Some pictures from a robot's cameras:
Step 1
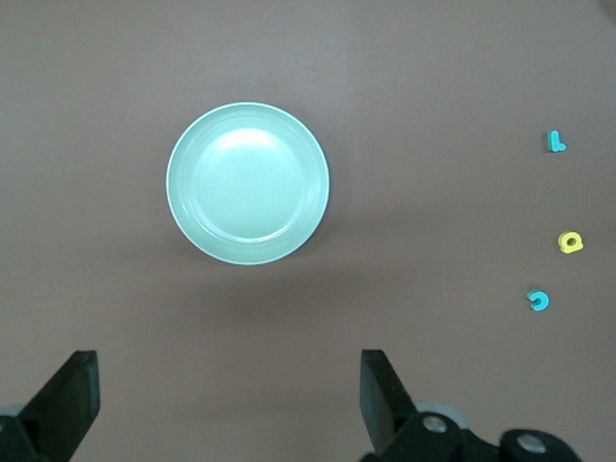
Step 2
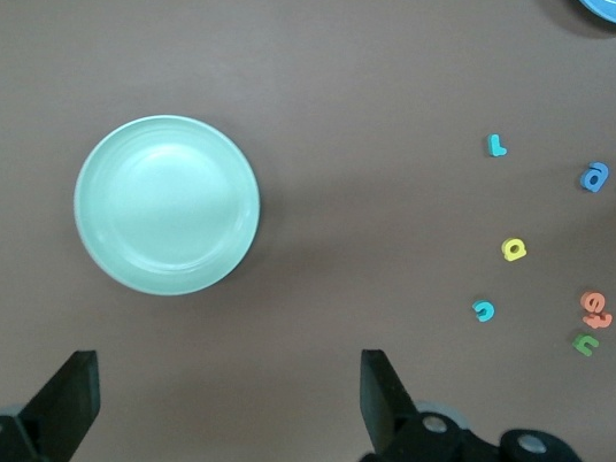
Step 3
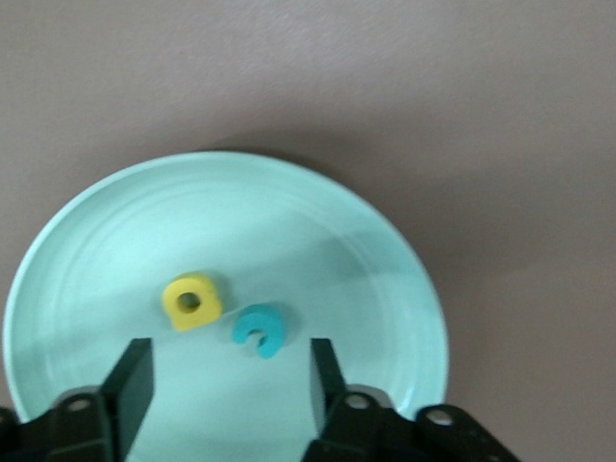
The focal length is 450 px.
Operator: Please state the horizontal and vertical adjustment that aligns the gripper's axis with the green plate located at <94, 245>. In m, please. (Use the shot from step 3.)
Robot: 0.062 to the left, 0.035 up
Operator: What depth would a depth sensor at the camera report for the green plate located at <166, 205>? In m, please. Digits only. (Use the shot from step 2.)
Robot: 0.494
